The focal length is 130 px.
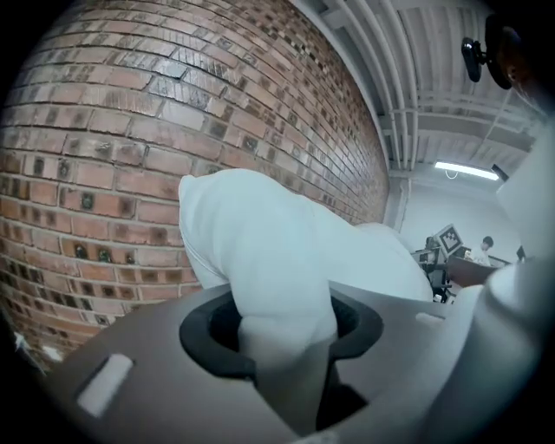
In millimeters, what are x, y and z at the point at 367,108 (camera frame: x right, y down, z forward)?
(892, -1119, 947)

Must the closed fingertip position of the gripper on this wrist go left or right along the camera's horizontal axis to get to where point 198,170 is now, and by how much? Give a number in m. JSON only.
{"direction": "left", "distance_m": 0.214}

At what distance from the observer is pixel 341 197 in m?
0.827

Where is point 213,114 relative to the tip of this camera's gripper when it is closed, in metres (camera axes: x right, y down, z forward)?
(-0.183, -0.330, 0.160)

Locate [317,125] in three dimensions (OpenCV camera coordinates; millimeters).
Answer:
(180, -441, 530)

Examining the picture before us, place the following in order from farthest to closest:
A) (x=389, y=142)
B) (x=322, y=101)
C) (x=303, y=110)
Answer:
(x=389, y=142) → (x=322, y=101) → (x=303, y=110)

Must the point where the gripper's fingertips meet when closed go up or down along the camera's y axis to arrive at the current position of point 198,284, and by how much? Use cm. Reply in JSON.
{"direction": "down", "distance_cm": 15.7}

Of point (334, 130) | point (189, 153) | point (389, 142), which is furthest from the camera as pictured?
point (389, 142)

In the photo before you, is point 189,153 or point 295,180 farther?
point 295,180

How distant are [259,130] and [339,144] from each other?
0.554 meters

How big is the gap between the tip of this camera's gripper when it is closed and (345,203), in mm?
935

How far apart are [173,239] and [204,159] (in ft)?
0.734

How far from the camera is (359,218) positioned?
1.227 metres

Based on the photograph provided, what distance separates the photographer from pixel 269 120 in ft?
1.235

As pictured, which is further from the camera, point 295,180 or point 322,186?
point 322,186

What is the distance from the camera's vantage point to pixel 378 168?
149.2 centimetres

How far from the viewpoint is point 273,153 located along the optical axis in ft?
1.381

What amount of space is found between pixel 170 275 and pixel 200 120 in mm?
425

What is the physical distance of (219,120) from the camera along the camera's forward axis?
0.936 ft

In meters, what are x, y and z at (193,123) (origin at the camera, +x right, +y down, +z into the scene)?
(-0.213, -0.236, 0.248)

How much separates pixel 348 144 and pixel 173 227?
102.6 centimetres

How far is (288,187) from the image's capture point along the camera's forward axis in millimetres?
499

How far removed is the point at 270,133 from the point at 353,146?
75.4 centimetres

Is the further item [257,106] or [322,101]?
[322,101]

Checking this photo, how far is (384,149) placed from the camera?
164.7cm

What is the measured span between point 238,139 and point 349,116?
2.891 ft

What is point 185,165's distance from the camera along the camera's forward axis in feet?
0.872
